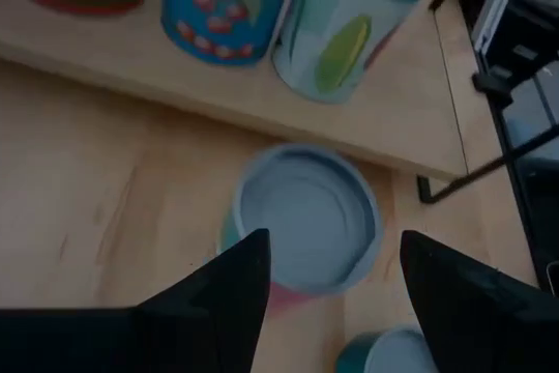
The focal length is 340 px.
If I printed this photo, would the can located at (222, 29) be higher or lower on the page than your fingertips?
higher
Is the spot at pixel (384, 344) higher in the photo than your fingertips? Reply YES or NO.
NO
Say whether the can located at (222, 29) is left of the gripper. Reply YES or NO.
YES
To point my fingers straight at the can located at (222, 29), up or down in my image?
up
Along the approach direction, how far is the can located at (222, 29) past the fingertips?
10.0 centimeters
